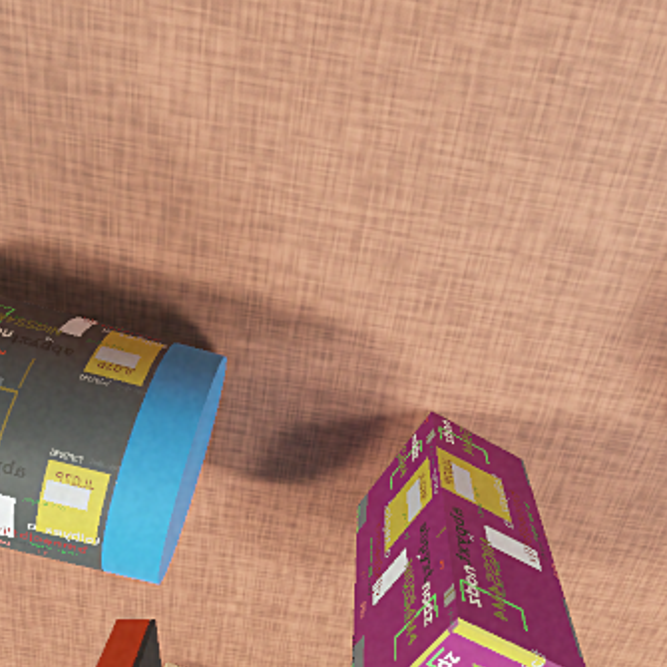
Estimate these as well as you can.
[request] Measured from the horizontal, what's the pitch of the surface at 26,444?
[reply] ~31°
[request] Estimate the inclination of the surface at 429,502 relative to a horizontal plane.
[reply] ~90°
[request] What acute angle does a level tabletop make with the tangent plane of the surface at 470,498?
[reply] ~90°
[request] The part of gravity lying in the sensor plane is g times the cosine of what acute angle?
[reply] ~63°
